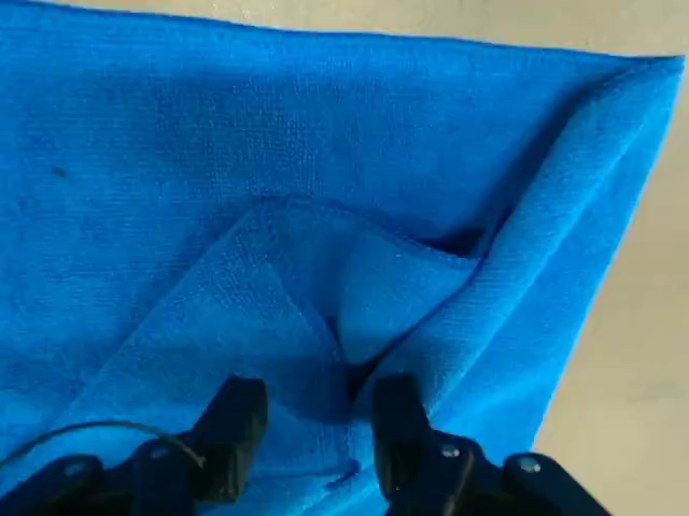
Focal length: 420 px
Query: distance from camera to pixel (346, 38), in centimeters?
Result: It's 14 cm away.
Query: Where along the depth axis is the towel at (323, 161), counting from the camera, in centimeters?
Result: 15 cm, roughly.
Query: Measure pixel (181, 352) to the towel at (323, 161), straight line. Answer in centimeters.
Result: ~9 cm
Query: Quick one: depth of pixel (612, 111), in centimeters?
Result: Roughly 14 cm from the viewpoint.
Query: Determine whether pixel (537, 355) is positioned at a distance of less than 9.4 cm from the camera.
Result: No.
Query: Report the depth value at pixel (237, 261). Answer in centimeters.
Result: It's about 15 cm away.
